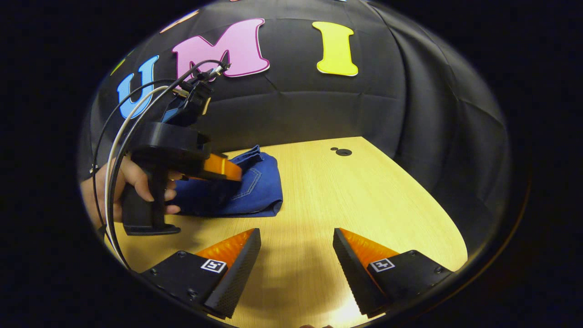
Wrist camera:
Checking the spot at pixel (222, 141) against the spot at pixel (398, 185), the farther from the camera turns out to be the spot at pixel (222, 141).
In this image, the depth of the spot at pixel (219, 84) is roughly 15 inches.
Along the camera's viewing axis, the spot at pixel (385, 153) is 24 inches out.
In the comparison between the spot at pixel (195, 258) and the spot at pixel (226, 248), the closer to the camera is the spot at pixel (195, 258).
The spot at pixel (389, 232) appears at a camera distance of 7 inches.
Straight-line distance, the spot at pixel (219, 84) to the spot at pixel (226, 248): 20 inches.
